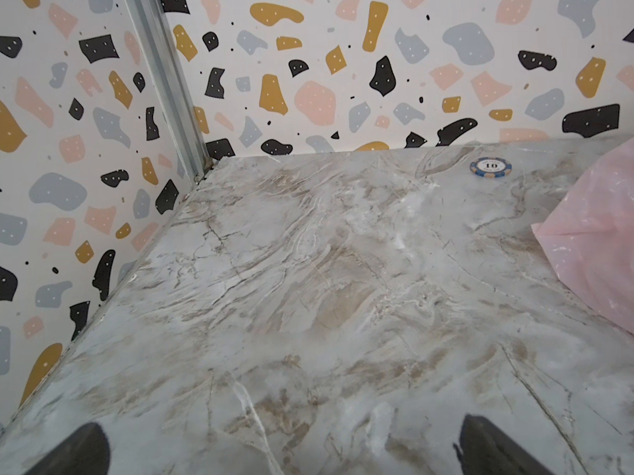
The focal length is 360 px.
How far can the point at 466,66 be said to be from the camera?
0.447m

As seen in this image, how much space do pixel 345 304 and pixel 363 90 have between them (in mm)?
304

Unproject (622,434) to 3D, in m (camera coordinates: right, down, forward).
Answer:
(0.158, 0.096, 0.200)

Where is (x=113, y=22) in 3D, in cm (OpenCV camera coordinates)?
(-24.6, -24.1, 40.6)

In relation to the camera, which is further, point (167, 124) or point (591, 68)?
point (167, 124)

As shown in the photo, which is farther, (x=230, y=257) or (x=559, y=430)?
(x=230, y=257)

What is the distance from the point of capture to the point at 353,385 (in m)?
0.233

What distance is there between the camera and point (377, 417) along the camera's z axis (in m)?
0.217

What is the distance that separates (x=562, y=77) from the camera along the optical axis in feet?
1.448

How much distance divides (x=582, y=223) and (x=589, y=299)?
0.159 ft

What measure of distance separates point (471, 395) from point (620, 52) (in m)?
0.414

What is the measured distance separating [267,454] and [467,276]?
0.636ft

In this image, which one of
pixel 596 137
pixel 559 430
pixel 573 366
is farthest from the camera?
pixel 596 137

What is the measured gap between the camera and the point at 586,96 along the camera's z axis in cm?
44.9

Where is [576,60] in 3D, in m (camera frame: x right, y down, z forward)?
(0.287, -0.186, 0.430)

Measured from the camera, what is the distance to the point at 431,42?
0.437 meters

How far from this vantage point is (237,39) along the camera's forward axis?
0.462m

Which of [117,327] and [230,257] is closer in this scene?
[117,327]

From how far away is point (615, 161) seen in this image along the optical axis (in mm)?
247

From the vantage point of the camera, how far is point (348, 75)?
0.470 m

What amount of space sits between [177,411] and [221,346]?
52 mm

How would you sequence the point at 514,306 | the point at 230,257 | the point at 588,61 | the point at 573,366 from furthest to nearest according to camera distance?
the point at 588,61 → the point at 230,257 → the point at 514,306 → the point at 573,366

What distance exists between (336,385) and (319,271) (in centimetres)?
10.6
